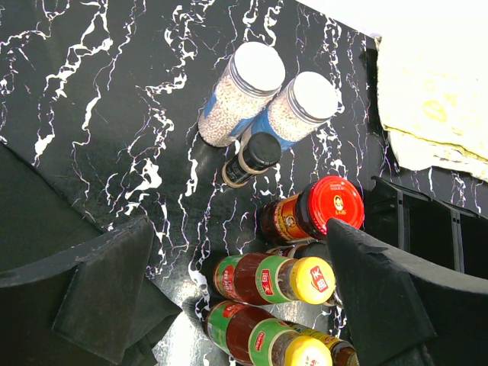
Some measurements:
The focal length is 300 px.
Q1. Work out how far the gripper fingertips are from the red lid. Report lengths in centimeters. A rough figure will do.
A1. 18 cm.

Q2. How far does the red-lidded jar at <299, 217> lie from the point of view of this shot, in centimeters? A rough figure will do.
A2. 32 cm.

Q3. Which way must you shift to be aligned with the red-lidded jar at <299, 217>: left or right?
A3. Right.

